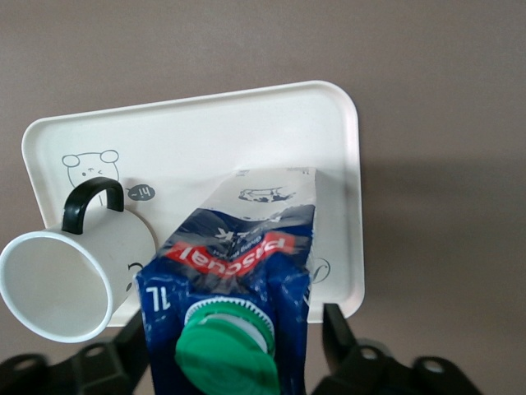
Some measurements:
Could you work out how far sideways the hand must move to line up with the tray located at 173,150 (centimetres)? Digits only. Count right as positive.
-7.2
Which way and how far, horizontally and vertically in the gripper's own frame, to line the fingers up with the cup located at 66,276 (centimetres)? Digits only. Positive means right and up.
-17.2, -2.7
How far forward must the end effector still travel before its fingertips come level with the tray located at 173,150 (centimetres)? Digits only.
13.8
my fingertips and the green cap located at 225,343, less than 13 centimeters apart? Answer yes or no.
yes
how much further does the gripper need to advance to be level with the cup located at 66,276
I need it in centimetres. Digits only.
12.8
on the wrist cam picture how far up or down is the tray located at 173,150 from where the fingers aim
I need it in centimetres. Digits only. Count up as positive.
8.9
